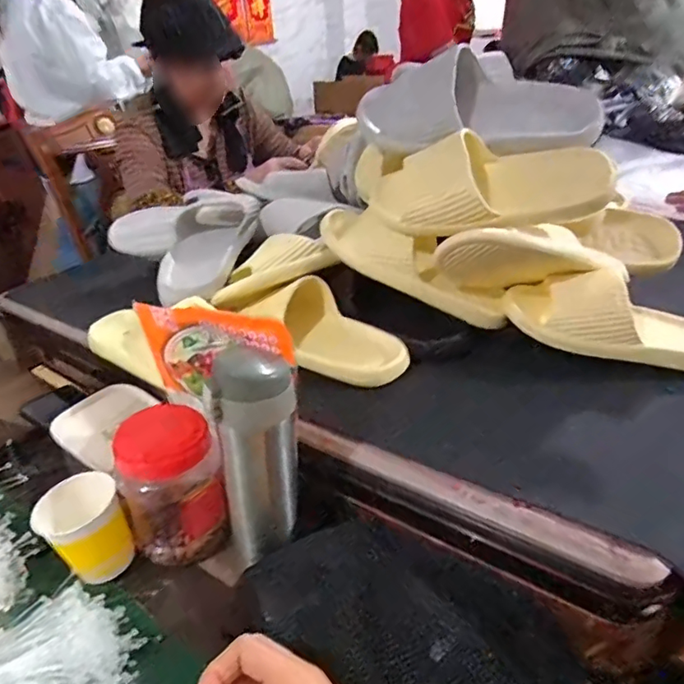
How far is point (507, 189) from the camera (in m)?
0.539
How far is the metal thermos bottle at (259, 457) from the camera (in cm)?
48.5
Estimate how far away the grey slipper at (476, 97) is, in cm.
61.7
